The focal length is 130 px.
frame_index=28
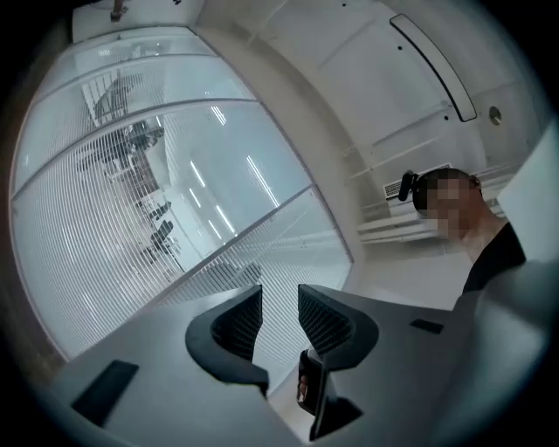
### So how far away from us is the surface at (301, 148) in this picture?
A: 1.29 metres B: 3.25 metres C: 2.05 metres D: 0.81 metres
A

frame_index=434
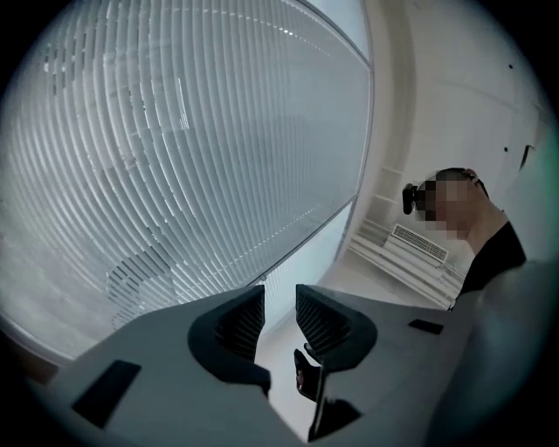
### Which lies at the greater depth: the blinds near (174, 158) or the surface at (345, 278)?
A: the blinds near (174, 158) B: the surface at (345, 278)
B

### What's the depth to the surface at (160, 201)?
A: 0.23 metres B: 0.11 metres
A

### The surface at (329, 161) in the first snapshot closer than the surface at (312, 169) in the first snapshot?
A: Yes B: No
B

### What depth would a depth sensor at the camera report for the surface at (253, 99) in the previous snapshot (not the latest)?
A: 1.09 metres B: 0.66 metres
A

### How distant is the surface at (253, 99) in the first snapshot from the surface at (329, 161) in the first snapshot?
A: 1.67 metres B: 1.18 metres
B

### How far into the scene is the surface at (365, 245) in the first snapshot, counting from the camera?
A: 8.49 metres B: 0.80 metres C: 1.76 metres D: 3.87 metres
C

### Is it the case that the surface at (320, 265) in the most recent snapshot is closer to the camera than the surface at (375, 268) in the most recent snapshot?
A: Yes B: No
A

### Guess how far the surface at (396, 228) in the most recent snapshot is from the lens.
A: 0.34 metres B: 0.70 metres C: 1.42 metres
C

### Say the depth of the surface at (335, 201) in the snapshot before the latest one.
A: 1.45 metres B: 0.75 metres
A

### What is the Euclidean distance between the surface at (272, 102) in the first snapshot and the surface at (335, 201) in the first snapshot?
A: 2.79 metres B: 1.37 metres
B

